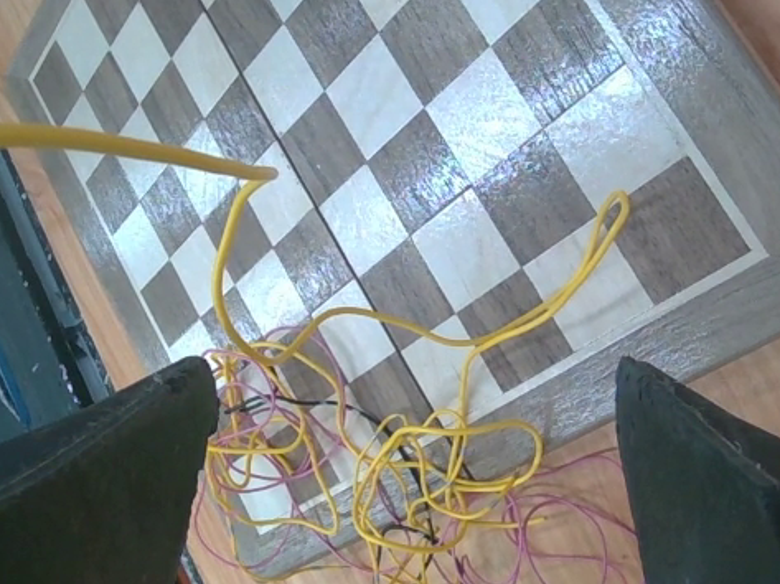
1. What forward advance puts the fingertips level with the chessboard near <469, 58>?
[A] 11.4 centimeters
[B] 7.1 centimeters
[A]
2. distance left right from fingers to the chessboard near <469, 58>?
right 1.6 centimeters
